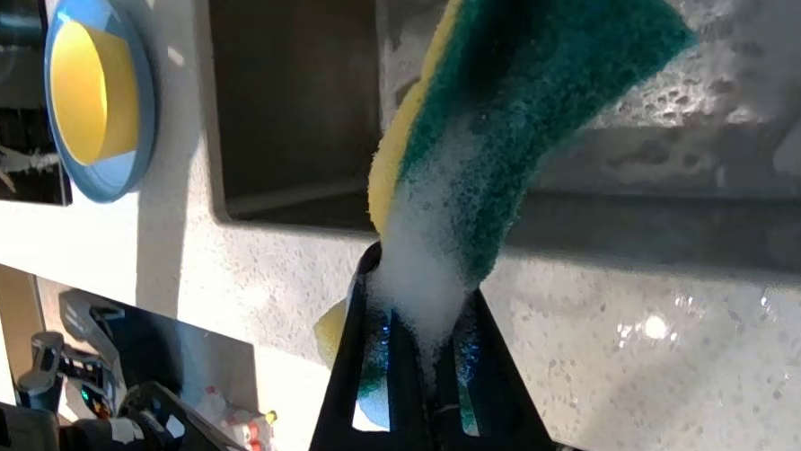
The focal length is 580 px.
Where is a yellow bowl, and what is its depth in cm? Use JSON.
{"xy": [92, 72], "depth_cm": 48.4}
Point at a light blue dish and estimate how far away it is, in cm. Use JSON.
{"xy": [109, 178], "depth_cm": 56.2}
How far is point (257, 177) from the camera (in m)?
0.52
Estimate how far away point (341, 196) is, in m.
0.57
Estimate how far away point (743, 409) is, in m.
0.26
